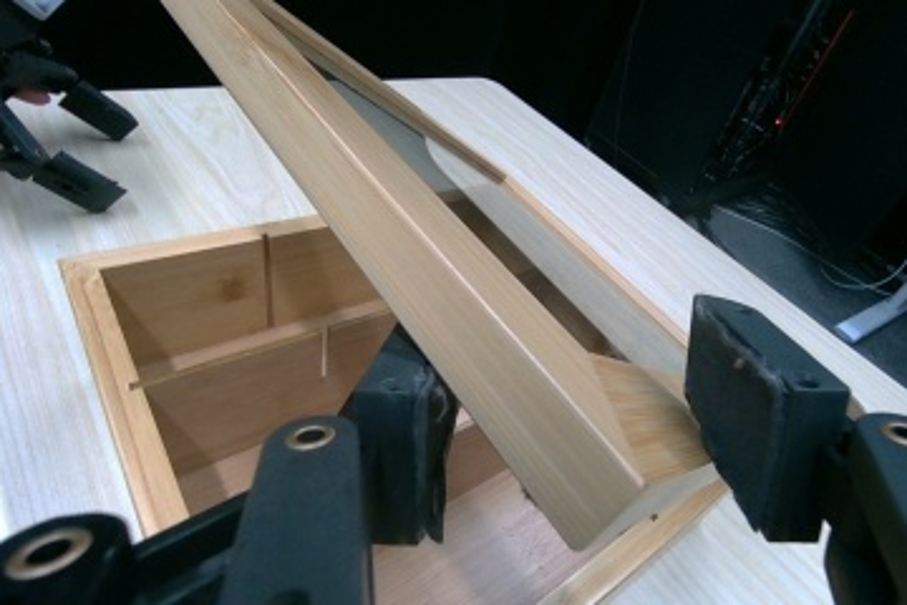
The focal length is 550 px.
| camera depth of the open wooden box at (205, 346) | 29.2 cm |
